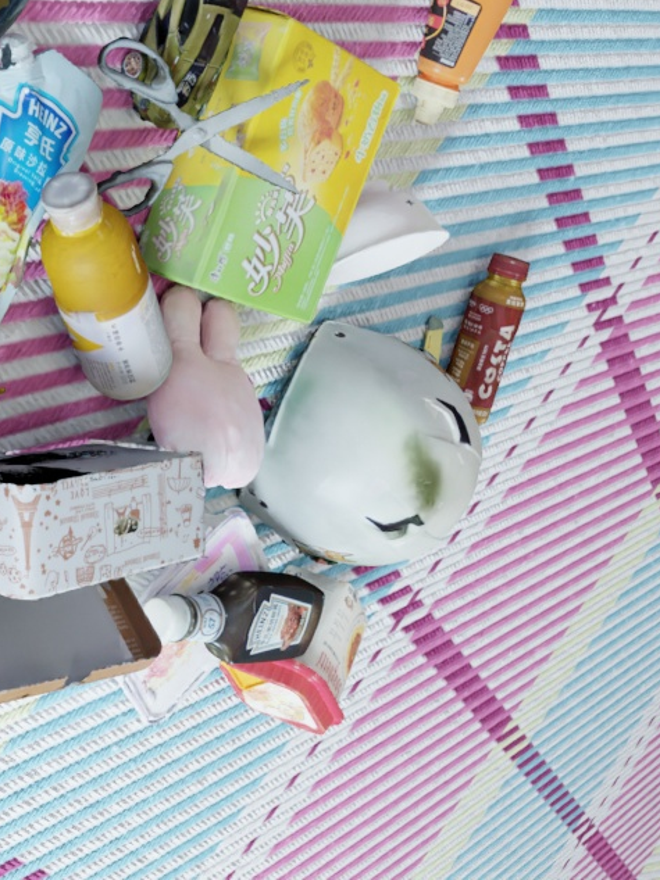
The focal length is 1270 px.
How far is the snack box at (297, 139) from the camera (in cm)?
98.3
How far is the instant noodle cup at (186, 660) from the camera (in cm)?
109.7
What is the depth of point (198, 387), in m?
0.974
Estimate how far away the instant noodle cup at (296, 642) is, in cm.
122.8
